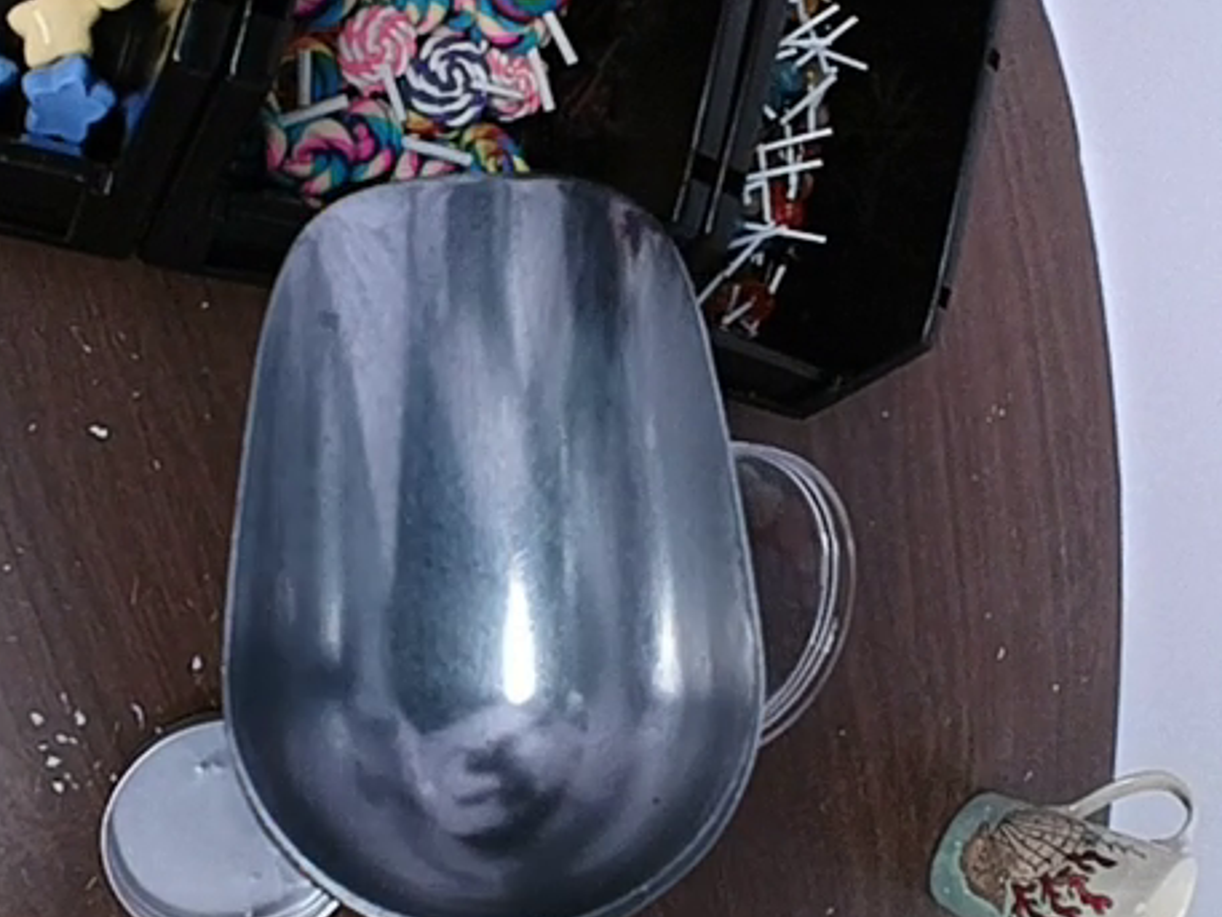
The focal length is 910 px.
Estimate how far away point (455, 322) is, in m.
0.113
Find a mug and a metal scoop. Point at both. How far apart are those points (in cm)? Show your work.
Mug: at (1086, 899), depth ≈ 35.3 cm
Metal scoop: at (498, 637), depth ≈ 10.0 cm
Difference in the image plane ≈ 35.7 cm
Depth difference = 35.3 - 10.0 = 25.3 cm
Straight-line distance = sqrt(difference in the image plane^2 + depth difference^2) = sqrt(35.7^2 + 25.3^2) = 43.8 cm
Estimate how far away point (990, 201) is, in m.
0.407
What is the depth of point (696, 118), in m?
0.210
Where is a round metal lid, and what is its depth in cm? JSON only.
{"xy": [193, 867], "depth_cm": 26.8}
